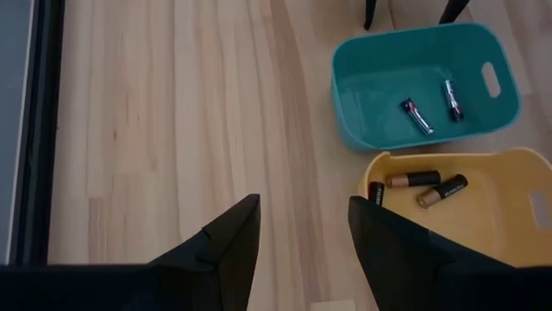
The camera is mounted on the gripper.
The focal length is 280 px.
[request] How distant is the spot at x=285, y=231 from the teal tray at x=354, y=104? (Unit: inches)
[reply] about 5.9 inches
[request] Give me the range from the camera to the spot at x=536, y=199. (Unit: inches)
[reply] about 9.1 inches
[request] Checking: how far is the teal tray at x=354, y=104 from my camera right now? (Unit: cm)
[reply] about 29.7 centimetres
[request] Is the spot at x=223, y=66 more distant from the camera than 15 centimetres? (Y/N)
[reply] Y
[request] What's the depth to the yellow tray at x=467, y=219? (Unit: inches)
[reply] about 10.5 inches
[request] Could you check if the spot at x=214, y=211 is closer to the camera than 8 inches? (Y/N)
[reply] N
